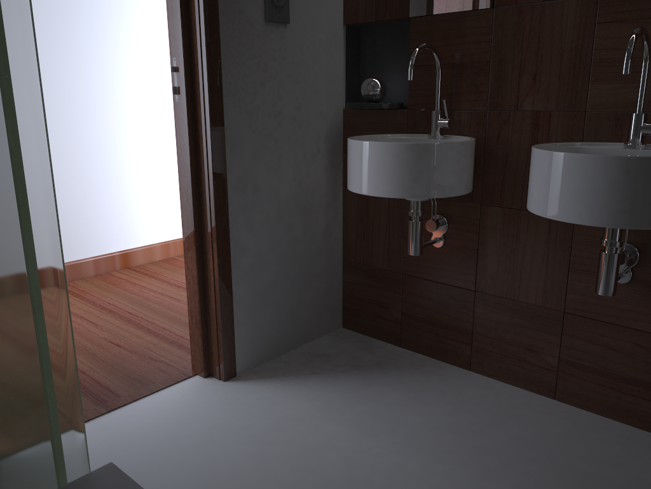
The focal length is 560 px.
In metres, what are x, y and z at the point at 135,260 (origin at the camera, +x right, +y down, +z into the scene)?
(-1.16, 0.10, 3.45)

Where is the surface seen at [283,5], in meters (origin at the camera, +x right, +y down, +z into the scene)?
(-0.14, -0.82, 1.94)

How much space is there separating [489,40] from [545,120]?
32 cm

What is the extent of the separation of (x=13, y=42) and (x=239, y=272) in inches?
54.0

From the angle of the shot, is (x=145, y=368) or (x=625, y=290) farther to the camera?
(x=145, y=368)

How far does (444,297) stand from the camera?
2133 millimetres

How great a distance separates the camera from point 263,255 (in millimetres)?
2092

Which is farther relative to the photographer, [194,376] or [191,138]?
[194,376]

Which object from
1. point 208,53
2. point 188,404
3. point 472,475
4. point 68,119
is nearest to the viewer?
point 472,475

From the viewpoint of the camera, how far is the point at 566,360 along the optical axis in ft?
6.10

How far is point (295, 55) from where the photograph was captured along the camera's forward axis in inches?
80.5

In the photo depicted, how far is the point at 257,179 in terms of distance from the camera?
2.01 meters

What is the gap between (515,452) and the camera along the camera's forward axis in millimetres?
1635

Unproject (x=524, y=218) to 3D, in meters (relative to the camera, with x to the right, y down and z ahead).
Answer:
(0.66, -0.09, 1.86)

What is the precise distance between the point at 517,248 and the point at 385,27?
3.31ft

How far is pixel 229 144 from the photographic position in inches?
74.4

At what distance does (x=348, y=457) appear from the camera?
63.6 inches

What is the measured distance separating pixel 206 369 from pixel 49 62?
191 cm

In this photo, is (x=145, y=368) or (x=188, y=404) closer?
(x=188, y=404)

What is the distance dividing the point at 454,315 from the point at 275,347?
0.70 metres

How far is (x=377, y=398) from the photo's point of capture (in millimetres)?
1934

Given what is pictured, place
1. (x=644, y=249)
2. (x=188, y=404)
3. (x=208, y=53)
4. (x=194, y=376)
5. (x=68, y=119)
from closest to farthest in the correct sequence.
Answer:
(x=644, y=249)
(x=208, y=53)
(x=188, y=404)
(x=194, y=376)
(x=68, y=119)

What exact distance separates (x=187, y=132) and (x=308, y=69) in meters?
0.54
